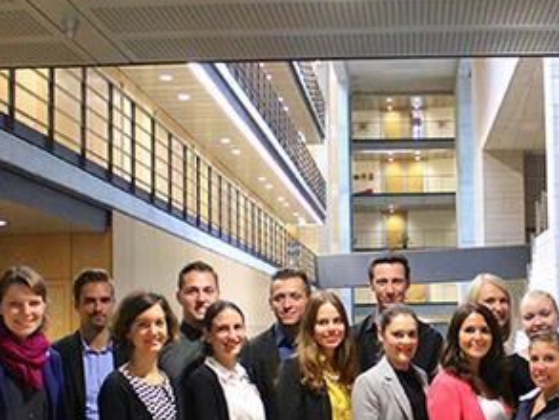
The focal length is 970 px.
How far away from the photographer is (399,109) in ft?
150

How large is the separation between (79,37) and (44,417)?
5.55 ft

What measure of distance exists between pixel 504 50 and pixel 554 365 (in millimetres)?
1575

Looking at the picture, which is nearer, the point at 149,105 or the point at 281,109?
the point at 149,105

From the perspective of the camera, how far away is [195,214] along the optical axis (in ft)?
63.5

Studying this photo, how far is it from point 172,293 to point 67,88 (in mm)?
4588

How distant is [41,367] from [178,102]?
46.7 feet

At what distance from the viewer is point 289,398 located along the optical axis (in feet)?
13.8

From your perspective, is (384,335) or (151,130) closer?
(384,335)

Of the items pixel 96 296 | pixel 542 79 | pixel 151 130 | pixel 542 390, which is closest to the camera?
pixel 542 390

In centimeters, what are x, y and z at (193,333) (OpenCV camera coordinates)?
(-42, 61, 487)

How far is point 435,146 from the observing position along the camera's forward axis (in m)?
43.0

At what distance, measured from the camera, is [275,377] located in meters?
4.49

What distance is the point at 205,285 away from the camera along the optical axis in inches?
190

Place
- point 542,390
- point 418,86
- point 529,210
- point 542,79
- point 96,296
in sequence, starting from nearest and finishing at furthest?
1. point 542,390
2. point 96,296
3. point 542,79
4. point 529,210
5. point 418,86

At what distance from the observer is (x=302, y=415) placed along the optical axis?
4193mm

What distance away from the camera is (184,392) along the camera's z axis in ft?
13.8

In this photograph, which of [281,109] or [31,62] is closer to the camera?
[31,62]

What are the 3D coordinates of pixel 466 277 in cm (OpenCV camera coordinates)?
(548, 198, 2788)

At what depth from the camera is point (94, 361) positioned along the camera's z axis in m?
4.62

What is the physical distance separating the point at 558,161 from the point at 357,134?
91.1 feet

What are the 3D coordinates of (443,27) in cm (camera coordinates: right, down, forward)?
(73, -81, 430)

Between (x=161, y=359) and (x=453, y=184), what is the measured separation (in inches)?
1576
